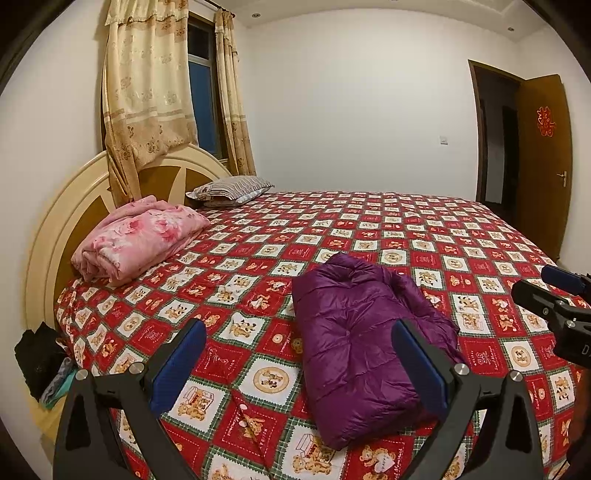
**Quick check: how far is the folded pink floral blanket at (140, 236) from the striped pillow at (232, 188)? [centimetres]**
82.6 centimetres

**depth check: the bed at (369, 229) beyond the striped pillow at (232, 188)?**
nope

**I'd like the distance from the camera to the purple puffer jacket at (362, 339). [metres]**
0.285 metres

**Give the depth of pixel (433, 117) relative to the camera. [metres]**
1.723 metres

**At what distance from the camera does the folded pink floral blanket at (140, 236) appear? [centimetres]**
64.5 centimetres

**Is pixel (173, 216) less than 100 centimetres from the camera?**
yep

